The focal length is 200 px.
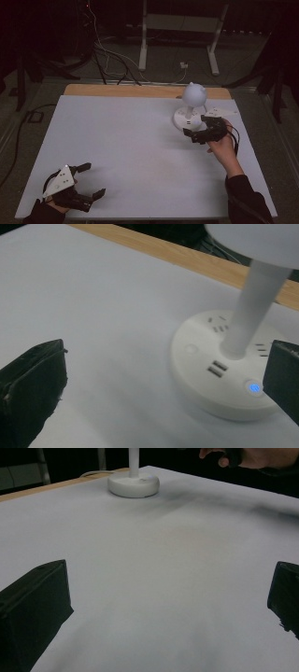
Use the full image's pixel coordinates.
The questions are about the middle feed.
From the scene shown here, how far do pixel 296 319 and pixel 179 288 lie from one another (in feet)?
0.512

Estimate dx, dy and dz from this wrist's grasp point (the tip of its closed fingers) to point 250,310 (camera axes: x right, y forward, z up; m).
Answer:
(0.067, 0.034, 0.027)

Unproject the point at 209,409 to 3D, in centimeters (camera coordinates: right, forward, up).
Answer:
(5.1, 17.2, -6.2)

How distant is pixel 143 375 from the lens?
213 millimetres

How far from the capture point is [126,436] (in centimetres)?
17.5

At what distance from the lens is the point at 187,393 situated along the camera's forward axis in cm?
17.9

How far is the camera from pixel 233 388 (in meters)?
0.170

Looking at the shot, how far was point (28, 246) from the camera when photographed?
0.410 meters

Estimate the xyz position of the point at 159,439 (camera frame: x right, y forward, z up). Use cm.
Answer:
(0.8, 17.3, -8.9)

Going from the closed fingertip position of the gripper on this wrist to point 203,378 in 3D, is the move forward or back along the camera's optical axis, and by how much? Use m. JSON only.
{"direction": "forward", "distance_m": 0.065}

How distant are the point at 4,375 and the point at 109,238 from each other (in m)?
0.461

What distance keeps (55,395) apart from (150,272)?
28.9cm

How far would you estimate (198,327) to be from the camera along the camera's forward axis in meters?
0.213

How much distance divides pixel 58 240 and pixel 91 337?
0.974 ft

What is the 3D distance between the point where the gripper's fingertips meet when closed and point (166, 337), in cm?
13.4

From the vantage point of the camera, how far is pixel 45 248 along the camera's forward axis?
15.83 inches

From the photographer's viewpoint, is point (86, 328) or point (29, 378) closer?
point (29, 378)

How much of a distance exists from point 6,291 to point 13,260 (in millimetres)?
103

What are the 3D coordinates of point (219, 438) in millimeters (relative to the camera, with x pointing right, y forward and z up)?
(59, 173, -87)

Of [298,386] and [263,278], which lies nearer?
[298,386]

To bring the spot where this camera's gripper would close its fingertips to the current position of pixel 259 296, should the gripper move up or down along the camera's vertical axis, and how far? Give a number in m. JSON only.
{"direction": "up", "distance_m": 0.035}

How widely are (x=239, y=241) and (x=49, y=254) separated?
393mm

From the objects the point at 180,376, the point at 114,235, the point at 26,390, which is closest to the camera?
the point at 26,390

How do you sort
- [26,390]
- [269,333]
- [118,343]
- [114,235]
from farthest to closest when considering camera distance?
1. [114,235]
2. [118,343]
3. [269,333]
4. [26,390]

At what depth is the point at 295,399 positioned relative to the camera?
2.91 inches

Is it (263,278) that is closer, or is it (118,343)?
(263,278)

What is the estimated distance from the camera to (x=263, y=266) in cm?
12.3
